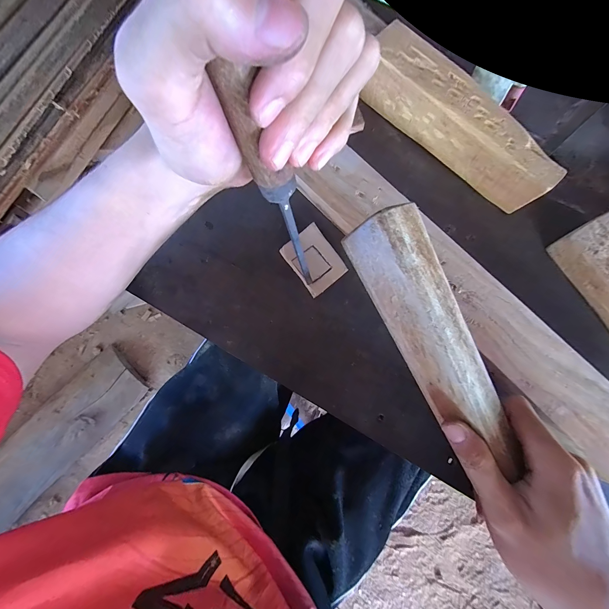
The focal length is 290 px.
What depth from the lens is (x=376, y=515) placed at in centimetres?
37.5

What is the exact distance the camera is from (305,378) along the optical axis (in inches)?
10.34

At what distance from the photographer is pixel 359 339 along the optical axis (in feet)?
0.880

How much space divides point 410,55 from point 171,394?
47.8 centimetres

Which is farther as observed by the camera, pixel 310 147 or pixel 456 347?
pixel 456 347

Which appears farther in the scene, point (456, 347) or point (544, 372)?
point (544, 372)

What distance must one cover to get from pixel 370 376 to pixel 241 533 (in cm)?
25.8

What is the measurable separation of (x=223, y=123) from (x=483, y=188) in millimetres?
274

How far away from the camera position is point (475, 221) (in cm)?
28.8

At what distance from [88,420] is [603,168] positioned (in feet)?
4.226

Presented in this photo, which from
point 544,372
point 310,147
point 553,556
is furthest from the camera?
point 544,372

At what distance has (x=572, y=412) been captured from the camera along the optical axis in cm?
23.0

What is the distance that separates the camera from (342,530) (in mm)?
356

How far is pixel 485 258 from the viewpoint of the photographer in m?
0.277

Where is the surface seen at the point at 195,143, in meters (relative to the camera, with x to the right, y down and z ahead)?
(-0.042, -0.063, 0.111)

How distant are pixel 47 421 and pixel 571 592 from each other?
4.102ft

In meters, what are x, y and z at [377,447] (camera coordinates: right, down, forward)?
(0.098, 0.194, 0.387)

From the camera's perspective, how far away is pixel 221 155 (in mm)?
124

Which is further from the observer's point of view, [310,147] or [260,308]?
[260,308]

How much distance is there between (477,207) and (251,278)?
0.788ft

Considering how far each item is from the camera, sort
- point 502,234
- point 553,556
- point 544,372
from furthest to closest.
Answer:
1. point 502,234
2. point 544,372
3. point 553,556

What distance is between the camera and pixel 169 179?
0.151 m

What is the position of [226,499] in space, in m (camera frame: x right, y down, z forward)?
(-0.098, 0.244, 0.357)
